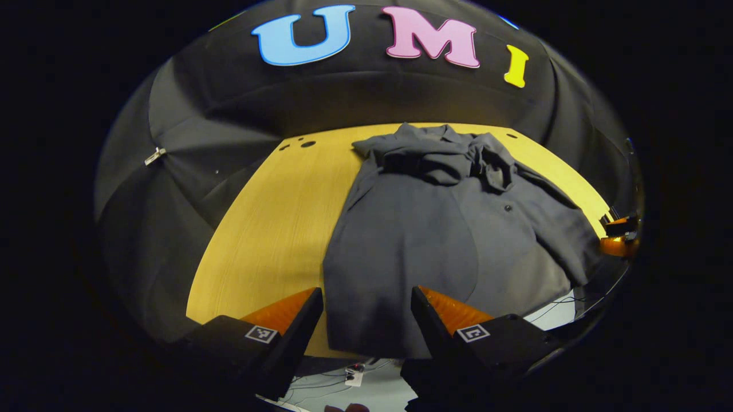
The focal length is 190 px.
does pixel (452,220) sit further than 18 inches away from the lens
No.
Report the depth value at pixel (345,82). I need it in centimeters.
47.5 centimeters.
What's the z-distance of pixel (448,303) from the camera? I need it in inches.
4.1 inches.
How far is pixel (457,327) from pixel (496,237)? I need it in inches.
7.4 inches.
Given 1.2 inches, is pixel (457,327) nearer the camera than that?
No.
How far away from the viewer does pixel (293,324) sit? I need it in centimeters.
8.0 centimeters.
